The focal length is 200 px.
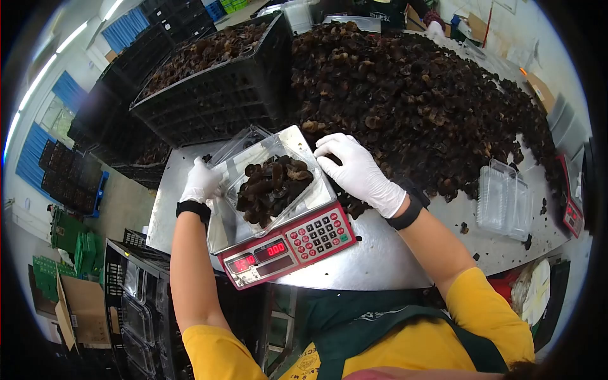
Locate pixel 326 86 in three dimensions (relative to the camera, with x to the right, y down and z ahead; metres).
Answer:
(0.071, -0.274, 0.483)

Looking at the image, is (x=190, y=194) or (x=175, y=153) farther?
(x=175, y=153)

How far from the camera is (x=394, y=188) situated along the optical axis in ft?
0.879

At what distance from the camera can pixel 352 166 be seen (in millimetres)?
276

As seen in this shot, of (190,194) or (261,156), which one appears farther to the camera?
(261,156)

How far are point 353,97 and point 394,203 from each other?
348 mm

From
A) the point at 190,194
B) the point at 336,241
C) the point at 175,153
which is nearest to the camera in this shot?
the point at 190,194

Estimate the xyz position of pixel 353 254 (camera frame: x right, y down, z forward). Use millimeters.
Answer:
(119, 156, 417)

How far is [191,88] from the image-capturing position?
16.64 inches

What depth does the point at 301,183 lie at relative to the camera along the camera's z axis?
1.155 feet

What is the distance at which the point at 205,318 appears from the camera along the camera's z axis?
8.37 inches

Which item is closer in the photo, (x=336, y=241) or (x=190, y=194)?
(x=190, y=194)

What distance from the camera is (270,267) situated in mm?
396

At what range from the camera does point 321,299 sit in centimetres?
44.3

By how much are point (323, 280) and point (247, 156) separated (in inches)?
13.54

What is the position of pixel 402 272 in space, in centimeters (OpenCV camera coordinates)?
(22.9, 19.7, 36.7)

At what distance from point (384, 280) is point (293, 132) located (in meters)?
0.407

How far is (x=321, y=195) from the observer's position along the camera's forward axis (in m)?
0.373

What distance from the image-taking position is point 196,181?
325 mm

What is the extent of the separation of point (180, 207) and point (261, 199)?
0.147 metres

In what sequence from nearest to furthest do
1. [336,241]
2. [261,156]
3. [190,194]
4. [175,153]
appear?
[190,194]
[336,241]
[261,156]
[175,153]

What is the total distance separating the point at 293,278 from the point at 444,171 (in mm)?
468

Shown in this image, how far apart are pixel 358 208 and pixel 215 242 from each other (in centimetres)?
33.3
